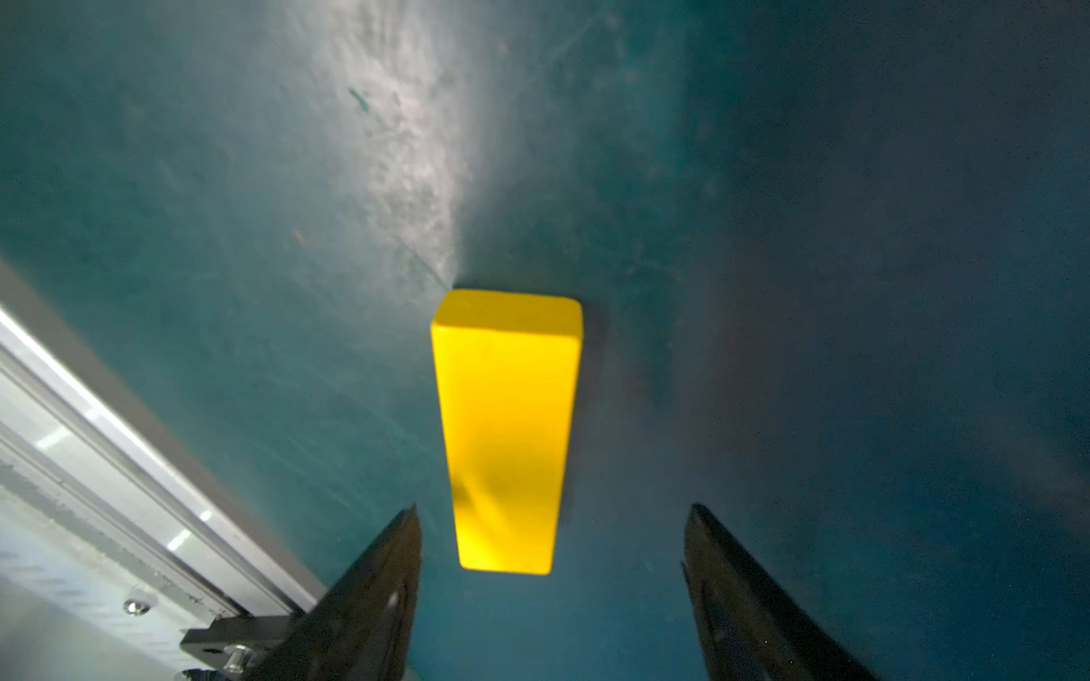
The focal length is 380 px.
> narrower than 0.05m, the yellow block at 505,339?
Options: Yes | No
Yes
